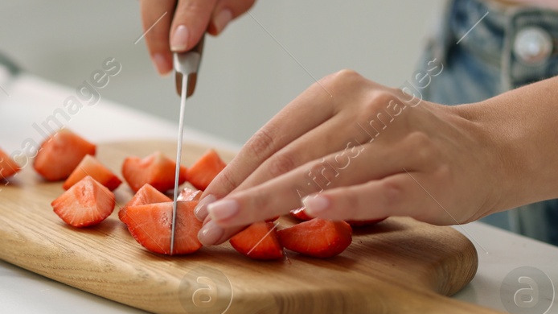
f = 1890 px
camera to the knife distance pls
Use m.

0.902

